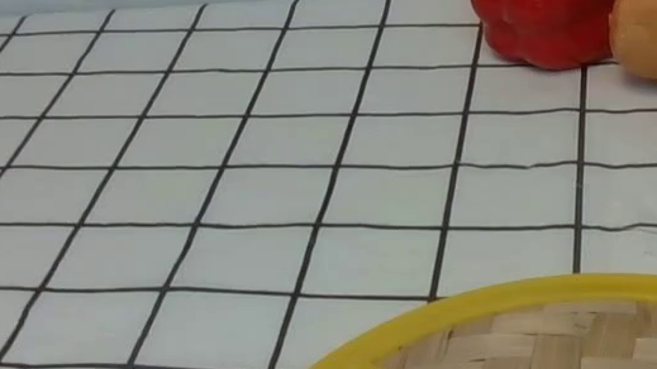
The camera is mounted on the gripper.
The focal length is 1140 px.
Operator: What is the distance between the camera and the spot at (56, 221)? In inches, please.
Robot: 18.2 in.
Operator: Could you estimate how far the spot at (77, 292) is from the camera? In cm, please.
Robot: 42.1 cm.
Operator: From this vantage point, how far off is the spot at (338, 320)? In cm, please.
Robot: 38.5 cm.
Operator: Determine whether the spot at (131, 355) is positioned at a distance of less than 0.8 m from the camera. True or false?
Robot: True.
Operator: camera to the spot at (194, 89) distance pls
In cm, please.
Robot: 53.7 cm.
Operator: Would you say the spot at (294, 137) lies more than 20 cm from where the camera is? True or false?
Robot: True.
